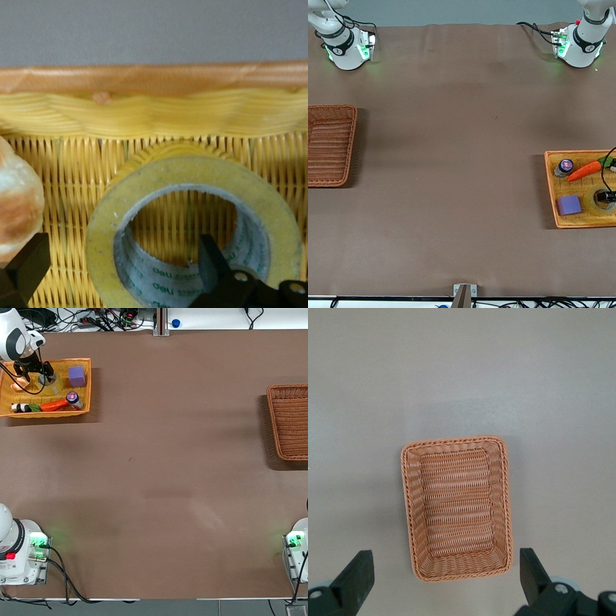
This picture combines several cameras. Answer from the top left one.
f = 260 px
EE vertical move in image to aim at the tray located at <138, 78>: up
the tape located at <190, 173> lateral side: right
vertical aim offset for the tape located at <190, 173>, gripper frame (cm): up by 5.6
